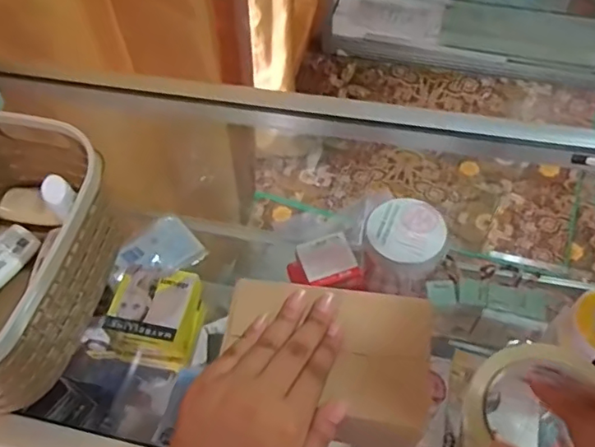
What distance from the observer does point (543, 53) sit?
7.205 ft

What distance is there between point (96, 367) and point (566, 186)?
4.865ft

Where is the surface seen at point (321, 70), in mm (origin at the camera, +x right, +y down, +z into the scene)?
(85, -534, 1995)

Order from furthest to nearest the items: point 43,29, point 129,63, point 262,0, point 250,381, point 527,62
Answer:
point 527,62 → point 262,0 → point 129,63 → point 43,29 → point 250,381

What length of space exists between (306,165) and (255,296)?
4.765 ft

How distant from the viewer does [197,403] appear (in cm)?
30.4

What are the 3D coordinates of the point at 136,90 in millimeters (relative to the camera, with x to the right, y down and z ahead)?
(-166, -135, 573)

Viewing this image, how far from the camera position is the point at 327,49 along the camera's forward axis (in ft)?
6.463

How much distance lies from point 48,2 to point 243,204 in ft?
2.338

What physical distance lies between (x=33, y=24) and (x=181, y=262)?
1.221 ft

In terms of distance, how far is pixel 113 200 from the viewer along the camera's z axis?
1022 millimetres

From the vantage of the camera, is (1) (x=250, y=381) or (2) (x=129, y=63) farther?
(2) (x=129, y=63)

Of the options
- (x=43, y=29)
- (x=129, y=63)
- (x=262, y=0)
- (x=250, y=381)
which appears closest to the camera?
(x=250, y=381)

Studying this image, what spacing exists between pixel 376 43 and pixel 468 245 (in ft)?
2.399

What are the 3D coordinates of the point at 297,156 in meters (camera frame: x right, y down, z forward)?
(0.001, -0.208, 1.783)

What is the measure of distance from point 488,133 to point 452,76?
138.5 centimetres

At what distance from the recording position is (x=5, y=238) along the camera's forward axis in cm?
47.1

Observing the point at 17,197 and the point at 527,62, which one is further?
the point at 527,62

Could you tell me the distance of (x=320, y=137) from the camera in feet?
5.841

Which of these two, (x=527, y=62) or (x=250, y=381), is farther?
(x=527, y=62)

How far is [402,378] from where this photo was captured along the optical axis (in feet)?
1.079

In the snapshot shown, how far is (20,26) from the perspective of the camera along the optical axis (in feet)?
2.408

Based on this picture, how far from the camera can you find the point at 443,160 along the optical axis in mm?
1771
